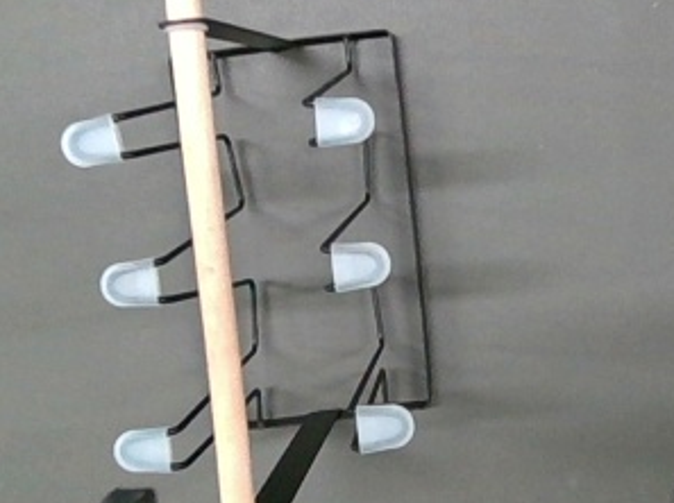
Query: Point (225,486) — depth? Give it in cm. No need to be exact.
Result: Roughly 34 cm.
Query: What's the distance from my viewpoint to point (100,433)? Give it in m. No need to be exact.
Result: It's about 0.58 m away.
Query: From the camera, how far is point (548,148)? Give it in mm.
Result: I'd say 508 mm.
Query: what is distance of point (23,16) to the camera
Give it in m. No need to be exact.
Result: Roughly 0.55 m.
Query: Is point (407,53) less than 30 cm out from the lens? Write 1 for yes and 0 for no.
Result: 0
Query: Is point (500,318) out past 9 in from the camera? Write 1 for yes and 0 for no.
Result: 1
